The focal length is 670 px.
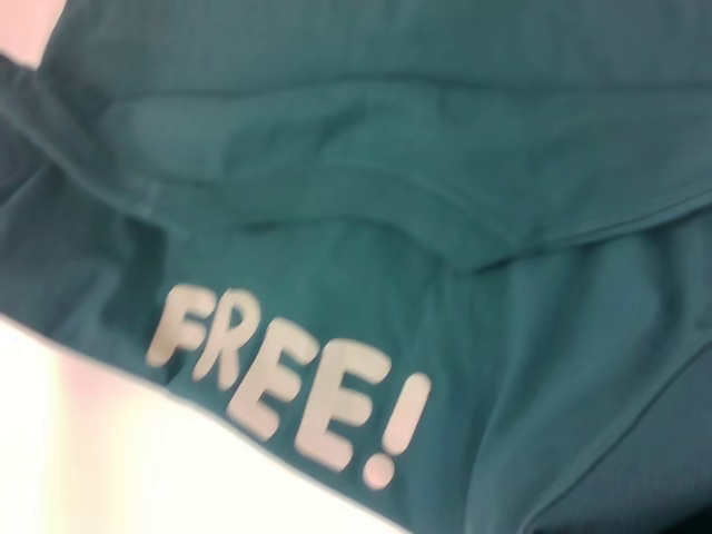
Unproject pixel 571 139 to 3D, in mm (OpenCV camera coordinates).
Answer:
(83, -52, 269)

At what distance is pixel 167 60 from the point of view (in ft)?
1.318

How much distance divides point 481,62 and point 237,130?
13.1cm

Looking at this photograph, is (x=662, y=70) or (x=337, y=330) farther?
(x=337, y=330)

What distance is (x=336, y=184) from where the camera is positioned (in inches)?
12.95

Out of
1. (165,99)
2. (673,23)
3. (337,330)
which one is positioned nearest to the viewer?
(673,23)

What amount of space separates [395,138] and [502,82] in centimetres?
5.3

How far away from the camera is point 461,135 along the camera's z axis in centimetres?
29.2

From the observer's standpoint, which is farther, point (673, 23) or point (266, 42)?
point (266, 42)

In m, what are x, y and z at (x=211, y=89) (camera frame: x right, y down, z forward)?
(-0.084, -0.101, 0.378)

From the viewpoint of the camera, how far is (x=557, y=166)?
0.272 metres

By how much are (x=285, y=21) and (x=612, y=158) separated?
0.614 ft

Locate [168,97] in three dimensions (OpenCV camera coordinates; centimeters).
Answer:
(-11.3, -10.1, 39.5)

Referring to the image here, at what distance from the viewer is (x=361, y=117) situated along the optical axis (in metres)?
0.325

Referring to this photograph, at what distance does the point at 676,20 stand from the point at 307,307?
0.644ft

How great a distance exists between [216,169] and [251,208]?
3.1 centimetres

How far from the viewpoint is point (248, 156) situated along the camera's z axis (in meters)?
0.355

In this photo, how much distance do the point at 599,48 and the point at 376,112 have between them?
101 mm

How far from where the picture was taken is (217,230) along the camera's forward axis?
36.9cm

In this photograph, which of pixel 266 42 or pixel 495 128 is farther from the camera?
pixel 266 42

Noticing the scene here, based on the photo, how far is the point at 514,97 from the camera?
28.5cm

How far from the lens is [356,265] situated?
0.319 meters

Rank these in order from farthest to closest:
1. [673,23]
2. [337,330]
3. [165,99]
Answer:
1. [165,99]
2. [337,330]
3. [673,23]
